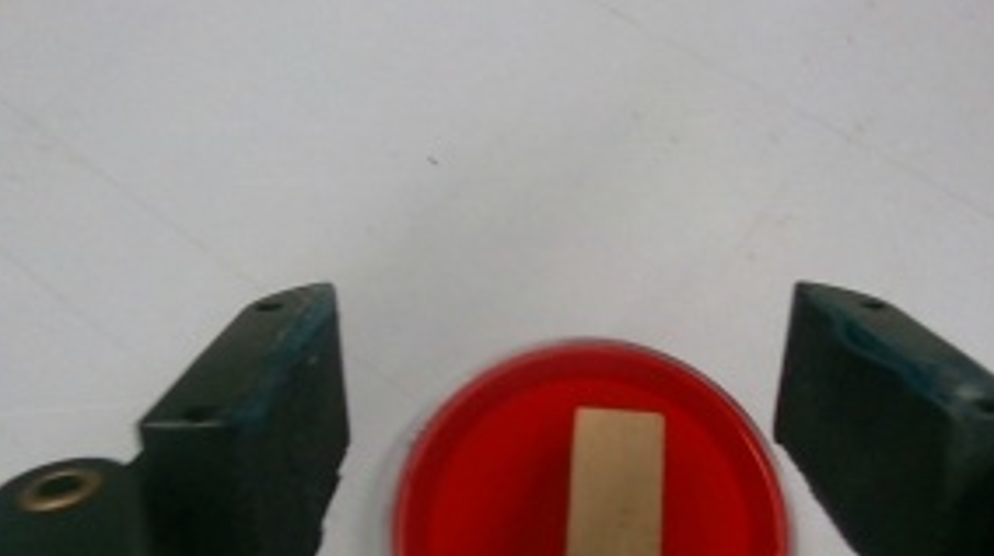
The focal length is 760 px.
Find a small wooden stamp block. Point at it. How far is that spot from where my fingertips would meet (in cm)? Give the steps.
Where the fingertips would meet: pixel (559, 355), depth ~ 10.8 cm
Small wooden stamp block: pixel (614, 515), depth ~ 12.3 cm
Forward = object depth - fingertip depth = 12.3 - 10.8 = 1.5 cm
Right of the fingertips ~ 1.0 cm
Down from the fingertips ~ 2.5 cm
Distance = sqrt(forward**2 + right**2 + down**2) = sqrt(1.5**2 + 1.0**2 + 2.5**2) = 3.1 cm
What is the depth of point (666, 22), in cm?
20.7
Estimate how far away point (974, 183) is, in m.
0.188
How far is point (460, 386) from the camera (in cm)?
17.1
